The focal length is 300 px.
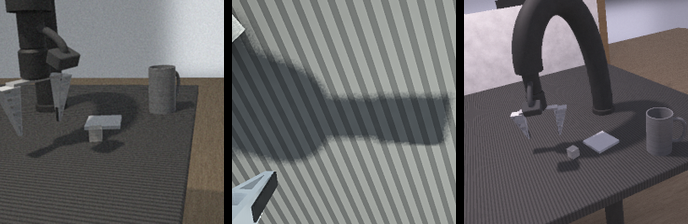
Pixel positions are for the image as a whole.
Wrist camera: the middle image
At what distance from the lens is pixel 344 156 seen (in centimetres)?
18.1

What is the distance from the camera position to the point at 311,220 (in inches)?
7.82

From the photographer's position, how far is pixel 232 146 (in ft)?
0.61

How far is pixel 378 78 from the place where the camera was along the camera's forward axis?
0.17 meters

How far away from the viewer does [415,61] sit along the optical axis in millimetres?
160

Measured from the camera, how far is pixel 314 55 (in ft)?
0.54

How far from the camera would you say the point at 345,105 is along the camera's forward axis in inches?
6.73
